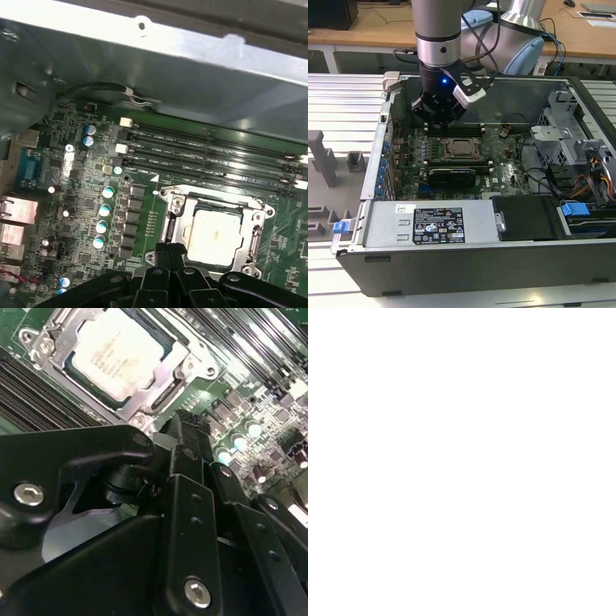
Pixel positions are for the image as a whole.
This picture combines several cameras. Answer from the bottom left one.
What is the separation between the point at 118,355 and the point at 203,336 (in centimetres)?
4.9

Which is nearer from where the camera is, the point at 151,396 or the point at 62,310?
the point at 62,310

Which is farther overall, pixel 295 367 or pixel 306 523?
pixel 306 523

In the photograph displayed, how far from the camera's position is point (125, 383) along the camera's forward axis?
0.636ft

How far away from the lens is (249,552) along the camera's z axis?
0.083m

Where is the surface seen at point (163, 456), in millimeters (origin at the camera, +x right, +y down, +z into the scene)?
(4, -2, 121)

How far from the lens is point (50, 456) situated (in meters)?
0.084

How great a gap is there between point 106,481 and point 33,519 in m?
0.041

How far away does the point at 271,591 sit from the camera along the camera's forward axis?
0.071 metres

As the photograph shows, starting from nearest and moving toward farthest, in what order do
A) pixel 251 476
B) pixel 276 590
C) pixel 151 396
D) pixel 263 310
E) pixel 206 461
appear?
pixel 276 590 < pixel 206 461 < pixel 263 310 < pixel 151 396 < pixel 251 476

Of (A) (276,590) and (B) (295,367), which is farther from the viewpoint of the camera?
(B) (295,367)

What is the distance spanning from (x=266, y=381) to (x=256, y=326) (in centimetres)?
3.2

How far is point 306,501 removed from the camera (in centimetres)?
20.5

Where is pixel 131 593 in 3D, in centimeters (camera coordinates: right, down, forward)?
(-0.4, 2.5, 6.5)

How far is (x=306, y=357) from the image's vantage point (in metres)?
0.182

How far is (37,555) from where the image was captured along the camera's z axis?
0.234 ft

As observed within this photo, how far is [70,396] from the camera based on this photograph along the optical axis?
0.207 metres

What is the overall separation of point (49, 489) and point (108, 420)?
0.470ft

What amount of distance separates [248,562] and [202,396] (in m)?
0.137

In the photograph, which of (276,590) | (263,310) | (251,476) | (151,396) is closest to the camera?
(276,590)

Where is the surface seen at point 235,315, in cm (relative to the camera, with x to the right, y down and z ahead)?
(4.4, -8.0, 17.6)

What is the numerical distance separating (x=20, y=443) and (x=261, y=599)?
6.7cm

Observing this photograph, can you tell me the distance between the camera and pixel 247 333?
18.1 cm
